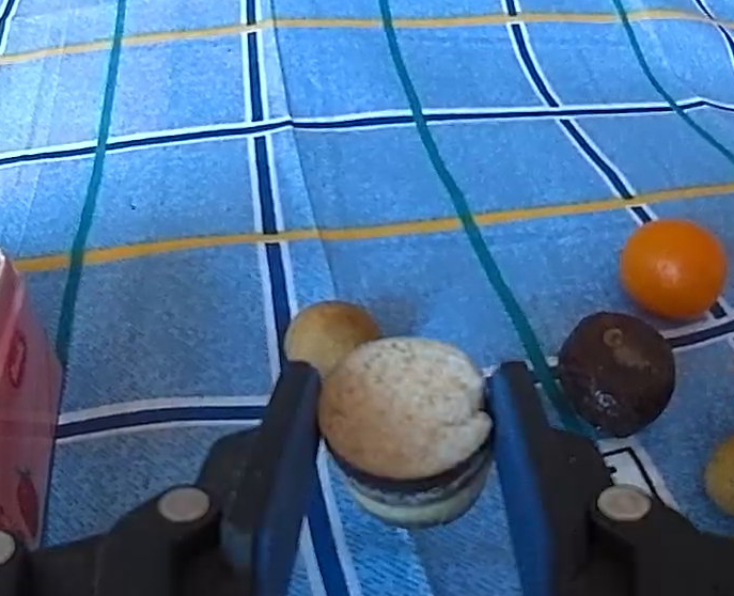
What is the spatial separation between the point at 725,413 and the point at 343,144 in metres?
0.20

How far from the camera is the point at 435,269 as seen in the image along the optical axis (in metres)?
0.24

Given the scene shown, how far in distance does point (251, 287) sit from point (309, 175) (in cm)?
7.1

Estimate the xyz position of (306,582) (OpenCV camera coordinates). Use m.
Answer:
(-0.015, 0.070, 0.149)

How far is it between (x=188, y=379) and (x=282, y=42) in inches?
8.27

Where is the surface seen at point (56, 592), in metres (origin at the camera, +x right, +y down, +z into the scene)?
(-0.040, 0.039, 0.071)

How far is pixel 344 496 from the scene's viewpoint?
169 millimetres

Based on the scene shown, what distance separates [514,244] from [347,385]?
14.6 cm

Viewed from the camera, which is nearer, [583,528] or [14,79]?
[583,528]

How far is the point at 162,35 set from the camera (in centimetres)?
32.9

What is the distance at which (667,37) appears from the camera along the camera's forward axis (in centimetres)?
36.2

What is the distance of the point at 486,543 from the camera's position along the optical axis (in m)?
0.16

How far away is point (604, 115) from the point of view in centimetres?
32.4

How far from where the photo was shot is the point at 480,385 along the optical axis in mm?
119

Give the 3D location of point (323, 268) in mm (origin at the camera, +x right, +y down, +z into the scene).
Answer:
(-16, -10, 234)

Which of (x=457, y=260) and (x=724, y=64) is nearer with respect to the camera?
(x=457, y=260)

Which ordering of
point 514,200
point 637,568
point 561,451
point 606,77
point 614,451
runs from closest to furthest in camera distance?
point 637,568
point 561,451
point 614,451
point 514,200
point 606,77

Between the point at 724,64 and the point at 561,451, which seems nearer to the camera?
the point at 561,451

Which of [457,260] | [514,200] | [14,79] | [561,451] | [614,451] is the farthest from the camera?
[14,79]

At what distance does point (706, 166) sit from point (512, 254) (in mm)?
133

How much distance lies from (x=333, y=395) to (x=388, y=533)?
2.31 inches

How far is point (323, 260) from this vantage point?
23.7 cm

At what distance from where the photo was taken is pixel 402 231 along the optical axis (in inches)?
9.95
